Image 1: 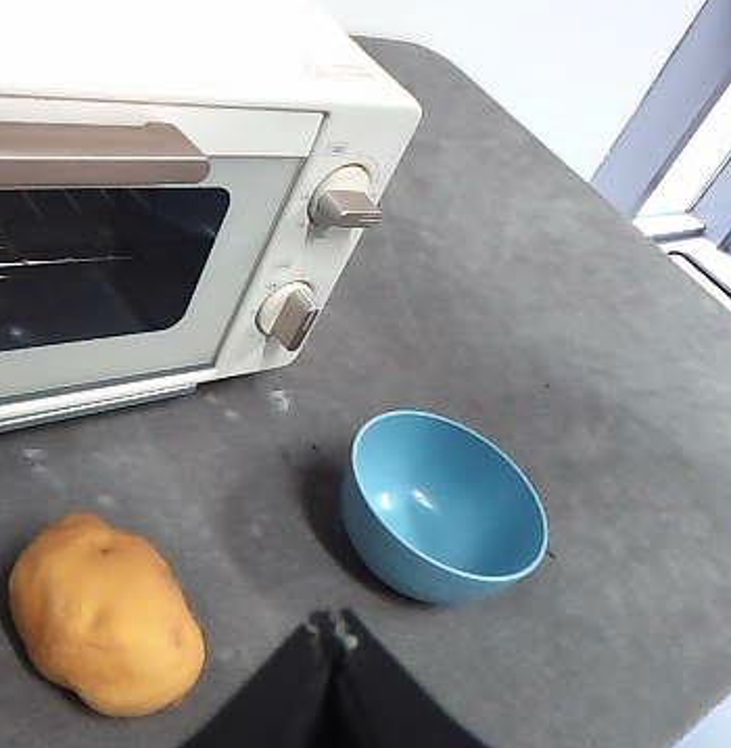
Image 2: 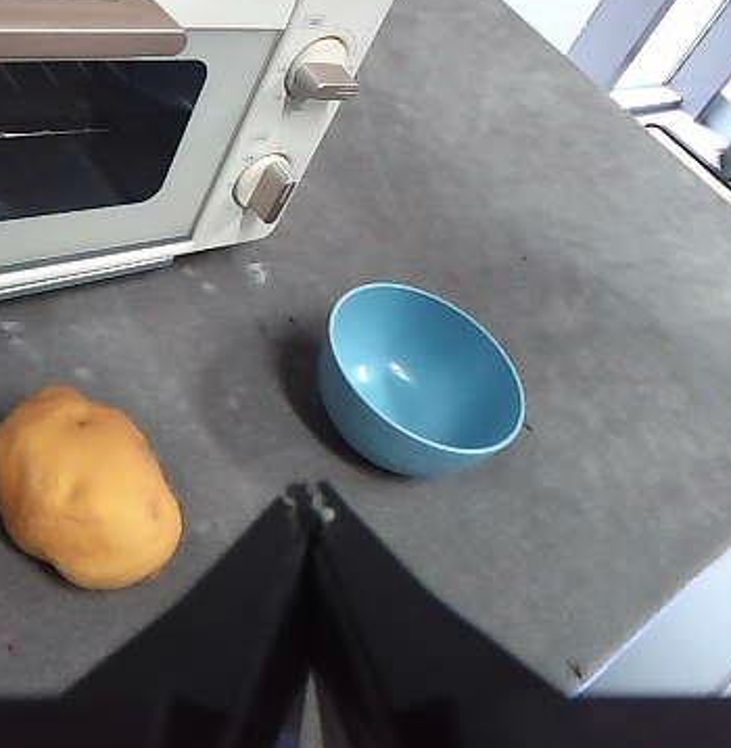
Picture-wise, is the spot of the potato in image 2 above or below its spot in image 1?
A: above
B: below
A
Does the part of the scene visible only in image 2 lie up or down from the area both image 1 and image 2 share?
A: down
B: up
A
